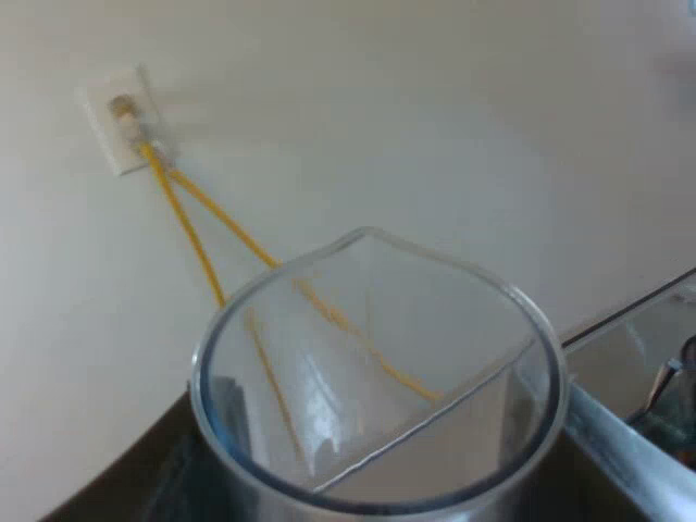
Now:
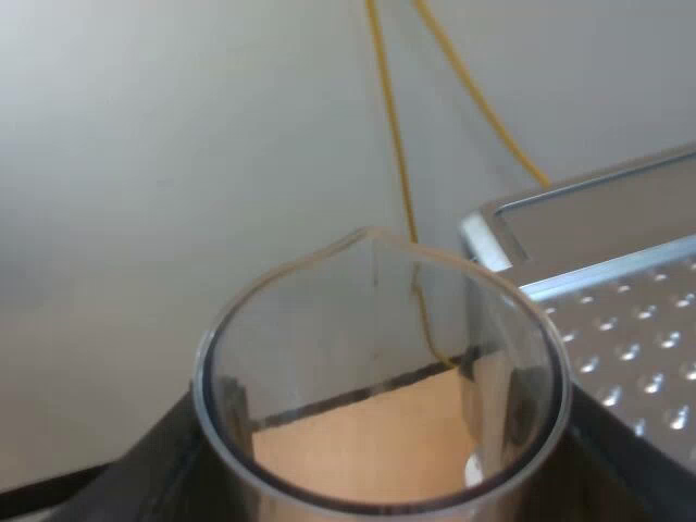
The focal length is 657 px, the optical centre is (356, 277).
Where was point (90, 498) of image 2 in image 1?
on the gripper
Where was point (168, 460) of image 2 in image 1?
on the gripper
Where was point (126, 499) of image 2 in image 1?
on the gripper
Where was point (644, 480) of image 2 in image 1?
on the gripper
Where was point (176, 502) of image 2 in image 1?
on the gripper
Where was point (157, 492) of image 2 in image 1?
on the gripper
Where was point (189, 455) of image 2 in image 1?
on the gripper
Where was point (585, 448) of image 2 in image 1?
on the gripper
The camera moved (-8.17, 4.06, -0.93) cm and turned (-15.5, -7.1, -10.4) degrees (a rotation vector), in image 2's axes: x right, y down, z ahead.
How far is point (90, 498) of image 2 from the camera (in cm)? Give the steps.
Match in image 1: it moves with the camera, so can't triangulate
Depth ≈ 7.9 cm
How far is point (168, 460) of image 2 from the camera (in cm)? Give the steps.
Match in image 1: it moves with the camera, so can't triangulate
Depth ≈ 8.7 cm
